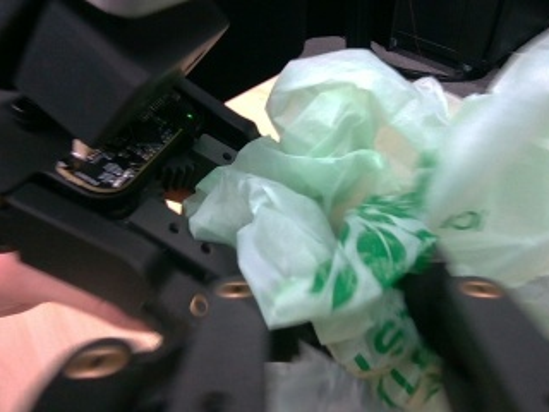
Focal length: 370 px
### If I drew a straight line from the spot at (290, 316) to the spot at (486, 18), how long would it be, in mm? Return JSON.
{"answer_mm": 1746}

### Check if the spot at (180, 66) is closer to camera than the spot at (290, 316). Return JSON.
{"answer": false}

### Farther one, the spot at (210, 127) or the spot at (486, 18)? Return JSON.
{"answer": "spot at (486, 18)"}

### How far is the spot at (66, 369) from where the picture was taken, in mm? Return JSON.
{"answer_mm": 64}

### What's the depth of the spot at (184, 186) in this frame, in mm? Return JSON.
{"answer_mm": 112}

### Give me the depth of the spot at (126, 356). (Unit: mm) Return JSON.
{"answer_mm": 65}

